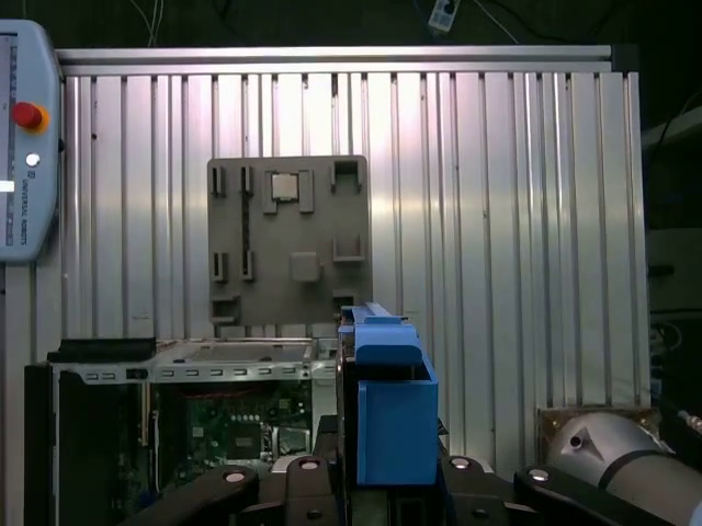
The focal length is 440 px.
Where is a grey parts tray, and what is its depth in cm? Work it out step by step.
Location: (292, 240)
Edge pixels: (287, 157), (291, 325)
Size in pixels = √((291 − 287)² + (325 − 157)²) = 168 px
Real size ≈ 21.8 cm
Distance from the camera = focal length × real size / size in pixels = 440 × 21.8 / 168 = 57.1 cm
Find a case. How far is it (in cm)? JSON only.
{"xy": [165, 426], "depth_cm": 48.8}
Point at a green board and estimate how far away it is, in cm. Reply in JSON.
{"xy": [236, 433], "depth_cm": 54.6}
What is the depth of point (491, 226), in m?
0.582
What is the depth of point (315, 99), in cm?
58.0
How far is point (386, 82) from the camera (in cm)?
58.4
